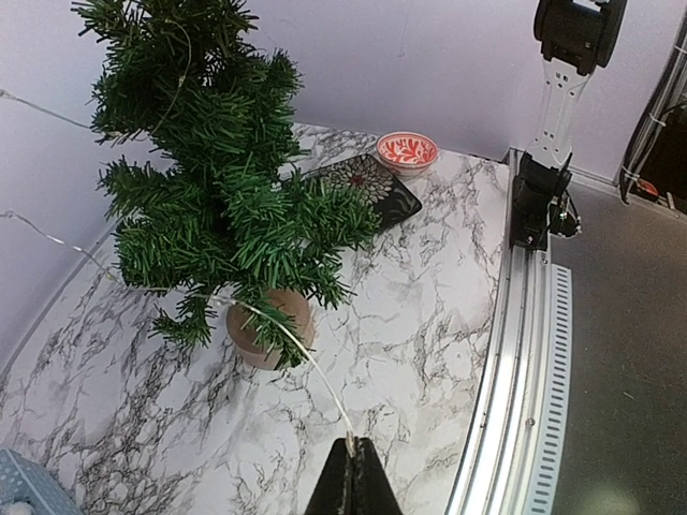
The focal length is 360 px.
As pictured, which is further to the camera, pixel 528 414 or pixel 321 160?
pixel 321 160

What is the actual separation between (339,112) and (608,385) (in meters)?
0.817

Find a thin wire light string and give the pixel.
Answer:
(332, 393)

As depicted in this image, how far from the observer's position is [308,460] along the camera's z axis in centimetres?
37.2

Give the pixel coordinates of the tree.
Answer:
(209, 182)

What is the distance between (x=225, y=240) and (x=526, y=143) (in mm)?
742

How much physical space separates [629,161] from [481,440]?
2.260 feet

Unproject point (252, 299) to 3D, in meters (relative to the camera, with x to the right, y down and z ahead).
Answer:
(-0.081, 0.030, 0.295)

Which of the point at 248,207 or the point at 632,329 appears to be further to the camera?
the point at 632,329

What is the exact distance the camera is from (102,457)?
1.163ft

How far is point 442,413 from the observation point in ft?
1.321

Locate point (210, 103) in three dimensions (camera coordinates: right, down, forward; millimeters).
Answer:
(-81, -94, 186)

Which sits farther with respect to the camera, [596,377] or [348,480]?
[596,377]

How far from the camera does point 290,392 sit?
0.425 m

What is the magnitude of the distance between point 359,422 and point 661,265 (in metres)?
0.648

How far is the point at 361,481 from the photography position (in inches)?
2.75

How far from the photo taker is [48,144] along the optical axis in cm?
45.4

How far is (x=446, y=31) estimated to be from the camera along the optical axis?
24.39 inches

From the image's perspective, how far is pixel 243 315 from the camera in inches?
17.17
